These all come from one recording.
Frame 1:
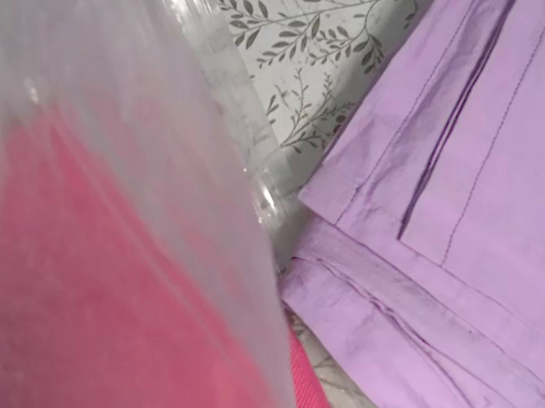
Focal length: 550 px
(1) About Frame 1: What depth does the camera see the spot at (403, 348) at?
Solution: Roughly 20.3 cm.
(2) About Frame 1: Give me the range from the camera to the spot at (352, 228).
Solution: Roughly 21.4 cm.
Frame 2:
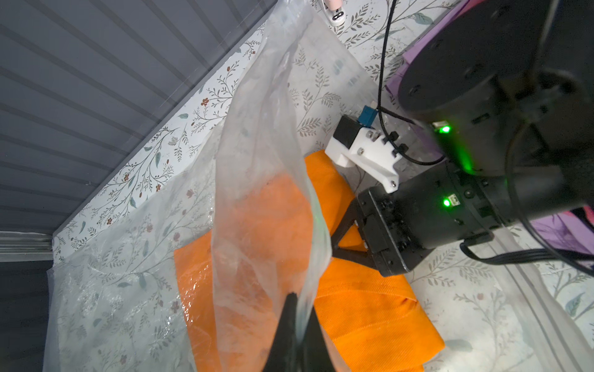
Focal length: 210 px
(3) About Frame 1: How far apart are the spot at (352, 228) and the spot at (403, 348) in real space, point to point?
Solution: Roughly 4.6 cm.
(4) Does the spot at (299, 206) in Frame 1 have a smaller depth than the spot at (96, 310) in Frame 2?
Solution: Yes.
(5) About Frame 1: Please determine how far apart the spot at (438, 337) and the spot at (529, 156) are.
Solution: Roughly 8.2 cm.
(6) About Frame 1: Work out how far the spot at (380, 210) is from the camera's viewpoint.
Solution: Roughly 21.8 cm.
